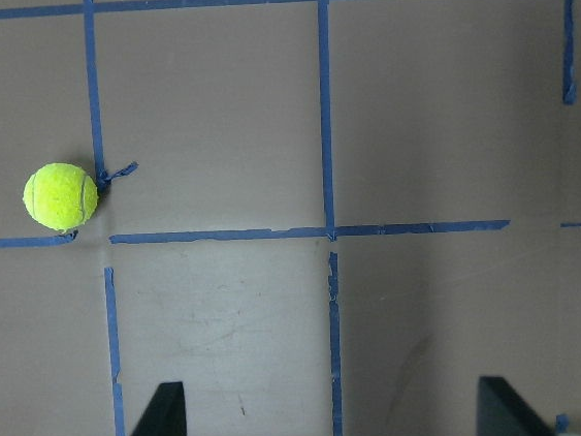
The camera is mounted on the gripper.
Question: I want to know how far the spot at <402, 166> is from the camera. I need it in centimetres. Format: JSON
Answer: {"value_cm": 49.1}

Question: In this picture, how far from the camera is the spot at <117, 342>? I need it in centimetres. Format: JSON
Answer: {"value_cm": 52.0}

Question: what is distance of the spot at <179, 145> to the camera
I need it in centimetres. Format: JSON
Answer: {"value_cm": 49.6}

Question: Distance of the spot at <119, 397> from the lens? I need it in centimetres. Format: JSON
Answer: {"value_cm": 52.6}

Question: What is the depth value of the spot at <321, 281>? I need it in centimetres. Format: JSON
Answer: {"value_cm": 50.5}

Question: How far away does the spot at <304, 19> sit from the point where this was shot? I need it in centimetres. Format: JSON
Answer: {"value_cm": 47.9}

